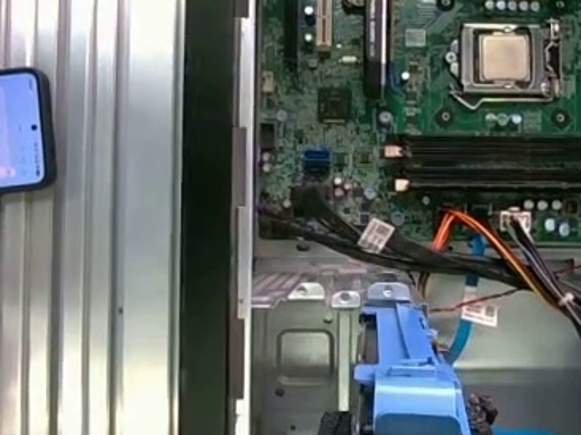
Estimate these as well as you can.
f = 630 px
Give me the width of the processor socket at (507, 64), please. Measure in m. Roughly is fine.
about 0.06m
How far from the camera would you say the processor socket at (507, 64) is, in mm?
about 402mm
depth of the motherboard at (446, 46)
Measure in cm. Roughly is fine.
about 41cm
